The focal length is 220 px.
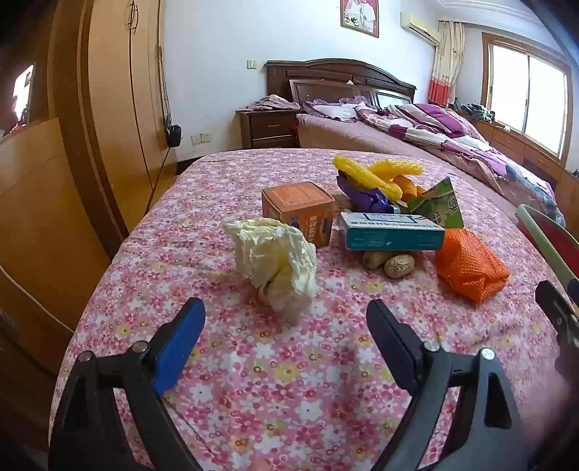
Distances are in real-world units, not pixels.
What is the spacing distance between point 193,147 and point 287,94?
1.00 meters

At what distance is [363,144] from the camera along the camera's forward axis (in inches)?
42.78

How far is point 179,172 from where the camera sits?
185.1 centimetres

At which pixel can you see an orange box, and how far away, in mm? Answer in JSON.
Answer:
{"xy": [299, 210], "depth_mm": 160}

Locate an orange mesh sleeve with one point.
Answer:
(469,265)

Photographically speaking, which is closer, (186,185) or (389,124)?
(186,185)

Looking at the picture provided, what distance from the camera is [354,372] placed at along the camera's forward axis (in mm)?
107

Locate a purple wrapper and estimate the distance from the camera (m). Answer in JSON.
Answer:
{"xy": [366, 198], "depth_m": 0.213}

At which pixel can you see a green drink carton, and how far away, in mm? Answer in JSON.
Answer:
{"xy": [443, 203], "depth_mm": 192}

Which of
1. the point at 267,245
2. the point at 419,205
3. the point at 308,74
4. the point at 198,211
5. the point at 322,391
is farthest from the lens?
the point at 308,74

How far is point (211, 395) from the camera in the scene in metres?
0.10

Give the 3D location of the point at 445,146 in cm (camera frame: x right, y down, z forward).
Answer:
(79.0, -46.4, 83.1)

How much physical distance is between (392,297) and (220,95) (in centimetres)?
206.6

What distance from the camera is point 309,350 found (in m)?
0.12

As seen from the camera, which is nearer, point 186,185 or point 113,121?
point 186,185

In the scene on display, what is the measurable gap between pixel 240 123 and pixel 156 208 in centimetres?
182.3

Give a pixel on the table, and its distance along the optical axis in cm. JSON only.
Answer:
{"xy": [290, 380], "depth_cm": 10.5}

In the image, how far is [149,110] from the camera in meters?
0.80

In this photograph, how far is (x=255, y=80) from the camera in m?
1.63

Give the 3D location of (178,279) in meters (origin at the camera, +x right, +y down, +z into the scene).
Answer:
(-0.087, 0.032, 0.162)

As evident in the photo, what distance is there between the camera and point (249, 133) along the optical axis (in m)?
1.62

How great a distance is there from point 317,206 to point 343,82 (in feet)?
7.99
